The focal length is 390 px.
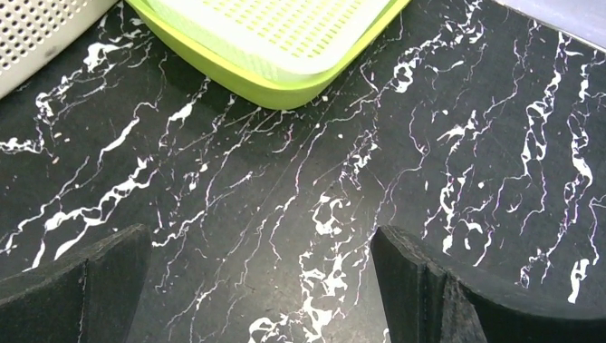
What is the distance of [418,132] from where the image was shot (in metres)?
0.437

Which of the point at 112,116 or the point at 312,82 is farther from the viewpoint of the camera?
the point at 112,116

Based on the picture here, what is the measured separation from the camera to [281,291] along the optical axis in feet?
1.156

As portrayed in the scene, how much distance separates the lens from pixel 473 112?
1.491 feet

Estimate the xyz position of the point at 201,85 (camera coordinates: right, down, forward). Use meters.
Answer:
(-0.112, -0.094, 0.430)

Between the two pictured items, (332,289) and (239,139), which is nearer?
(332,289)

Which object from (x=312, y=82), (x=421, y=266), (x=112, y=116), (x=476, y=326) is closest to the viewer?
(x=476, y=326)

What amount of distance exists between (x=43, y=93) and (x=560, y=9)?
624 millimetres

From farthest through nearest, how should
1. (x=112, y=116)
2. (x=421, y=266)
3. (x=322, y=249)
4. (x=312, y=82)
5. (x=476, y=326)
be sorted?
(x=112, y=116), (x=322, y=249), (x=312, y=82), (x=421, y=266), (x=476, y=326)

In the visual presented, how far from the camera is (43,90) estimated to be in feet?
1.334

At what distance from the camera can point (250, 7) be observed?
467mm

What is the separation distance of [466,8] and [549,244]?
0.307 meters

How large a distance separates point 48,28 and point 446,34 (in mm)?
448

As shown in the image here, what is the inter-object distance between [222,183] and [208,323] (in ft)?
0.432

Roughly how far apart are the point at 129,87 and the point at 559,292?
483mm

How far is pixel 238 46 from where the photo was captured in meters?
0.327

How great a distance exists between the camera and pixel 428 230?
39.3cm

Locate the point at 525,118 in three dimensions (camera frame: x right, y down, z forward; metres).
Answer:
(0.253, -0.060, 0.460)

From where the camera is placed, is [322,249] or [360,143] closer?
[322,249]

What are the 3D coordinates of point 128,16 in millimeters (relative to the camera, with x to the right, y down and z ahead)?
(-206, -181, 456)

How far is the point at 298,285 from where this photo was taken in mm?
357

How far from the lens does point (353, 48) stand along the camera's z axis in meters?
0.367

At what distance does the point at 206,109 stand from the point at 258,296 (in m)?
0.202
